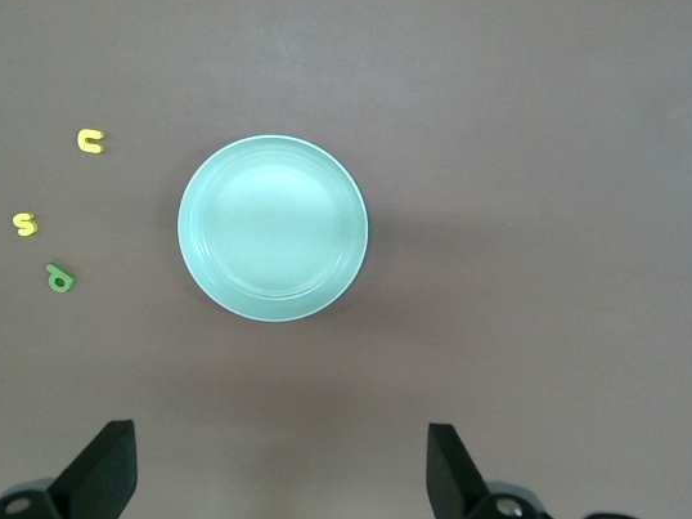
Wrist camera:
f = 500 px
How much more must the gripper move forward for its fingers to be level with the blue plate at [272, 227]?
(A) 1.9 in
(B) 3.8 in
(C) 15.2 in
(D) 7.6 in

C

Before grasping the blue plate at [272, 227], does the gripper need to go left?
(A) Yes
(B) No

A

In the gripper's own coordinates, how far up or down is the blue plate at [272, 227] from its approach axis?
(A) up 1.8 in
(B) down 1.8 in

A

